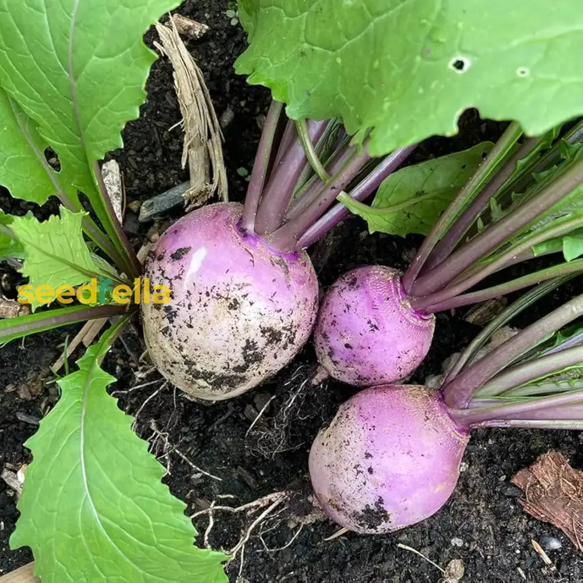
Question: For a two-finger grasp, how wide is the purple and white root vegetable seen at <251, 262>? Report lengths in inches. Tell me briefly.
Answer: About 2.6 inches across.

Question: Tell me the actual length of the wood chip seen at <114, 187>. Report lengths in inches. Tell me briefly.
Answer: About 1.2 inches, I think.

Question: From this photo, how wide is the wood chip seen at <114, 187>? Report lengths in inches. Tell me briefly.
Answer: Probably around 0.3 inches.

Question: Let me know the length of the purple and white root vegetable seen at <251, 262>. Report lengths in inches. Tell me briefly.
Answer: 4.9 inches end to end.

